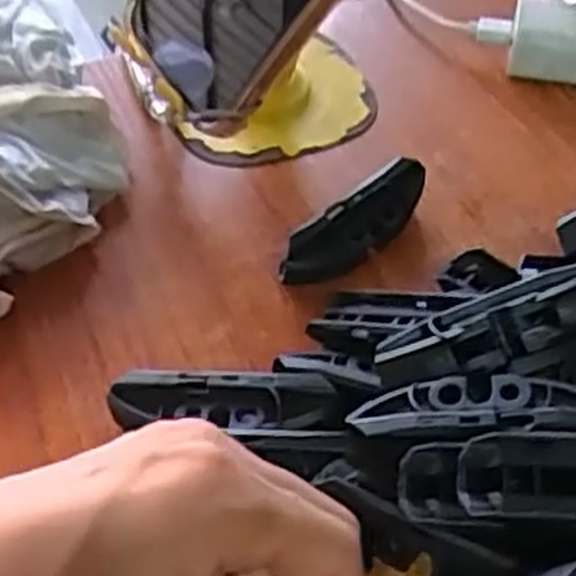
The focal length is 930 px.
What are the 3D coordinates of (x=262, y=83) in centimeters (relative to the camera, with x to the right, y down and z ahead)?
(-0.9, -7.6, 35.2)

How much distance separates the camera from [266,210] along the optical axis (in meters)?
0.38

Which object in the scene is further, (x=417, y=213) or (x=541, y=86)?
(x=541, y=86)

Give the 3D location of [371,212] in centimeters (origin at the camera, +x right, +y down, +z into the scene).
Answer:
(3.1, -2.8, 34.6)

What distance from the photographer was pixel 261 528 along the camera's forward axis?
0.19 meters

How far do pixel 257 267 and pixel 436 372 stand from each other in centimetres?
10.9

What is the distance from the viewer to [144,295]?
0.34 m

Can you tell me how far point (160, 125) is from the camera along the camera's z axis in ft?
1.32

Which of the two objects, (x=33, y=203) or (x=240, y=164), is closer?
(x=33, y=203)

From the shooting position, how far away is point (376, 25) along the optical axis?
1.504 ft

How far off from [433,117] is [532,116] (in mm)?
45

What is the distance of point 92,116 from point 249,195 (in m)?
0.07

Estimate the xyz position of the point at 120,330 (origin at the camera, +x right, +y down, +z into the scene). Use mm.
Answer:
(-59, 15, 332)

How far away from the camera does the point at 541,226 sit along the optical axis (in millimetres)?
368

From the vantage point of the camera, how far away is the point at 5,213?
340mm

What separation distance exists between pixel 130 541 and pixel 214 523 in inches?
0.67

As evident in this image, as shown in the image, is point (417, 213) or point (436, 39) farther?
point (436, 39)

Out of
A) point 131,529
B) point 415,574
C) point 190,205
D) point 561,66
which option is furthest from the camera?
point 561,66

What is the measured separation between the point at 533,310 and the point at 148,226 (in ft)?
0.54

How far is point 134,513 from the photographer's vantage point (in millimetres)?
186

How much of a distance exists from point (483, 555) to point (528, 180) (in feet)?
0.63

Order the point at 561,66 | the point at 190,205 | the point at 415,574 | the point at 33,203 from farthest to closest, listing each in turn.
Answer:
the point at 561,66 > the point at 190,205 > the point at 33,203 > the point at 415,574

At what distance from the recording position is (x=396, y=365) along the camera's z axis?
270 mm
